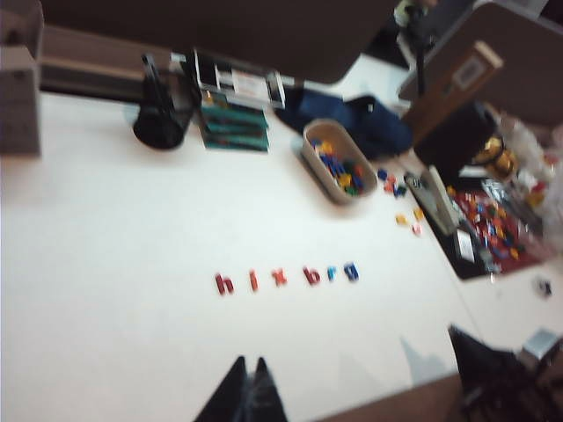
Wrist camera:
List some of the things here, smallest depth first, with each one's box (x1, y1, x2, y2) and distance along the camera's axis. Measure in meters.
beige plastic bin: [302, 119, 377, 204]; 0.844 m
blue cloth: [276, 89, 413, 158]; 0.849 m

